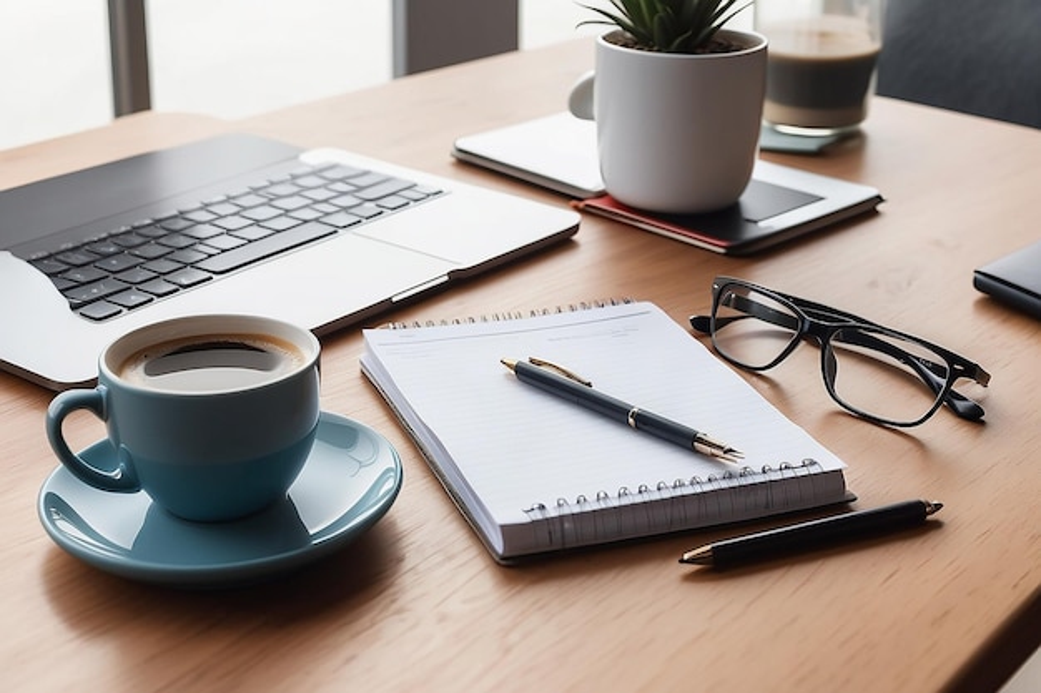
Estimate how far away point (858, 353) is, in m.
0.85
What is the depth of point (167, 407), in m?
0.60
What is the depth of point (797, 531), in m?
0.64
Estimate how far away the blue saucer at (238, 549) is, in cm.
60.8
